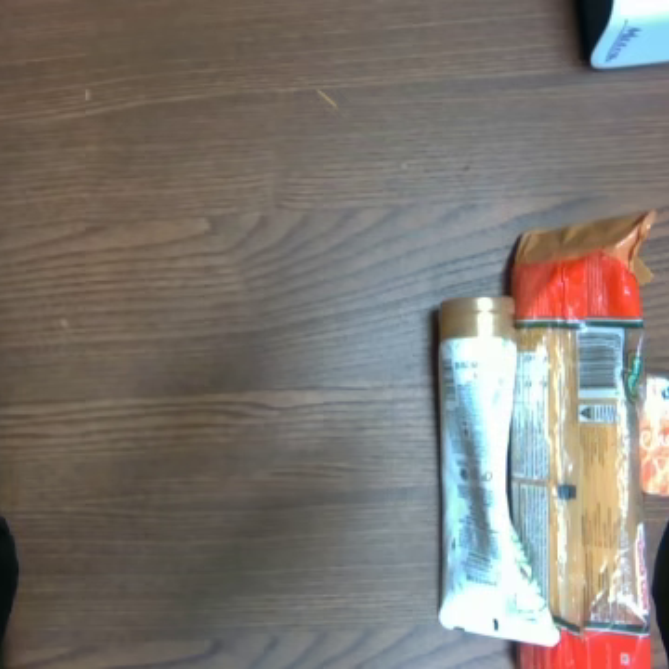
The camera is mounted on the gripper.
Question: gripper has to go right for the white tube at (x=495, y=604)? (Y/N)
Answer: Y

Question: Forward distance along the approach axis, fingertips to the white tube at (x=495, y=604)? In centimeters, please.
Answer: 18.3 cm more.

